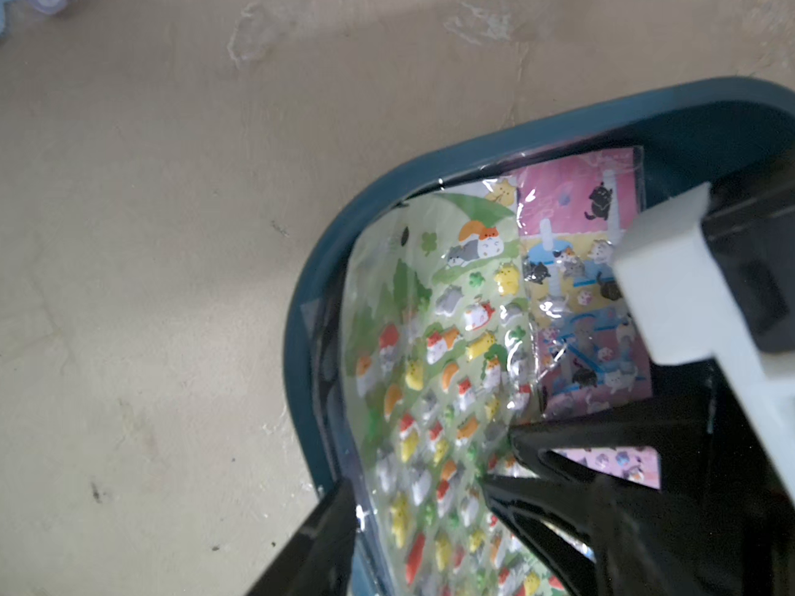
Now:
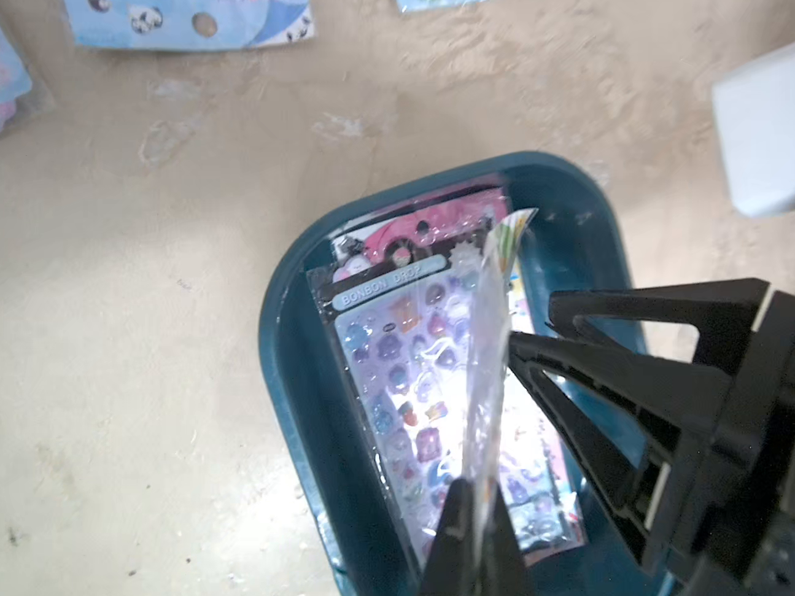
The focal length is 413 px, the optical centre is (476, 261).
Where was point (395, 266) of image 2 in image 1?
moved
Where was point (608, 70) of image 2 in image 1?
out of view
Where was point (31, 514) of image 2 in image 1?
[113, 471]
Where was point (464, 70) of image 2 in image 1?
out of view
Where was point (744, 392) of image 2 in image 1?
moved
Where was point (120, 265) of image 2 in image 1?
[205, 195]
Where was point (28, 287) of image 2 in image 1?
[103, 214]
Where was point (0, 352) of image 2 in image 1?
[76, 289]
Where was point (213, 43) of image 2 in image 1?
out of view
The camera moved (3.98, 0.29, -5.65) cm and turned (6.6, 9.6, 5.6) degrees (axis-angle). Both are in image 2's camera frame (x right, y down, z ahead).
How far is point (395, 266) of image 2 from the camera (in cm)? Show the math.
Same point in image 1: it moved, so can't triangulate
Depth by eye ~ 20.8 cm
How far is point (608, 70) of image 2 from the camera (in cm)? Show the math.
Same point in image 1: out of view, so can't triangulate
Depth by eye ~ 26.8 cm
